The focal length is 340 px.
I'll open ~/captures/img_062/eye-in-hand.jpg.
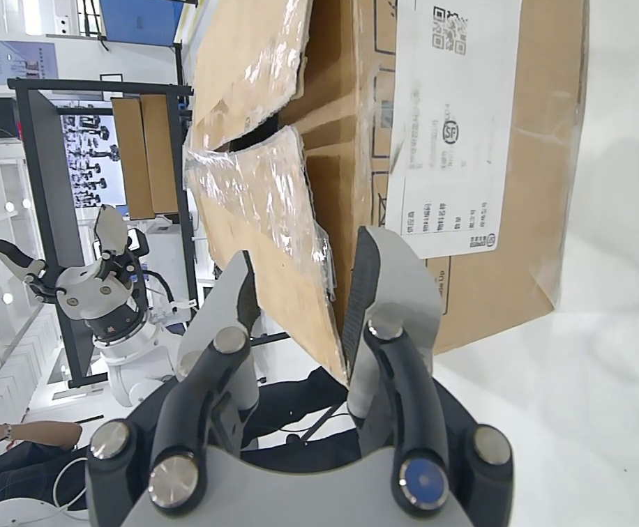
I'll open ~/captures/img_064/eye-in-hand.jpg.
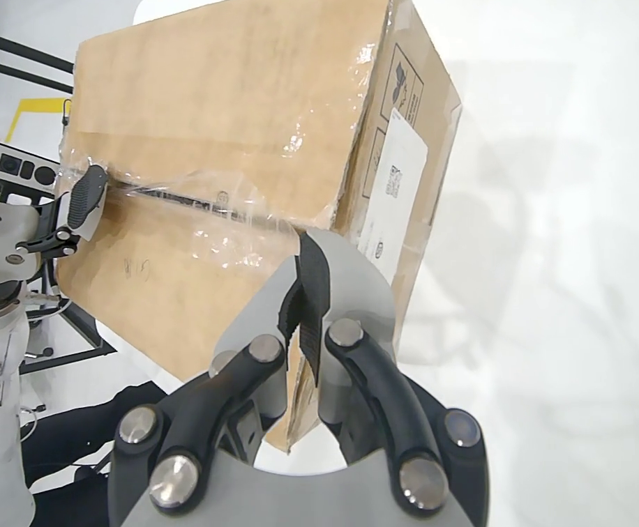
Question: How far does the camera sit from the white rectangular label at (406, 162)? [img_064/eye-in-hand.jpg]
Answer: About 20.0 cm.

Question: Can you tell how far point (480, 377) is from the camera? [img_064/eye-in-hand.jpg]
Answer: 28.7 cm from the camera.

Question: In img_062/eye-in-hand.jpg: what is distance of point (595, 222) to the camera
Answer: I'd estimate 19.5 cm.

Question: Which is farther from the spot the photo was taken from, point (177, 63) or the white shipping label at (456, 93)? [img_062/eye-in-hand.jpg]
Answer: Farther: point (177, 63)

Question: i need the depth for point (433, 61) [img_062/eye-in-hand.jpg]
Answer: 12.8 cm, roughly.

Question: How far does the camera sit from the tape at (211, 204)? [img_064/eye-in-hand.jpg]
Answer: 19.8 cm.

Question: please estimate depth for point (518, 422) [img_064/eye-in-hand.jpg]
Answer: About 27.4 cm.

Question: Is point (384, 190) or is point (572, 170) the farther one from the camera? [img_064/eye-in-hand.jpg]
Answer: Point (572, 170) is deeper.

